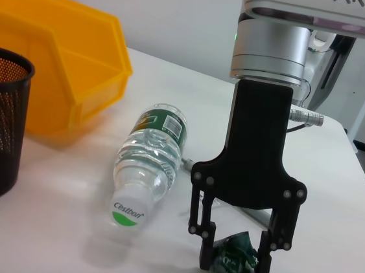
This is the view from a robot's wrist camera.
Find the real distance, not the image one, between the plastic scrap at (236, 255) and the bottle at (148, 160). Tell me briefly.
I'd say 11.0 cm.
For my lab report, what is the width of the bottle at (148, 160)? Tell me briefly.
Probably around 5.6 cm.
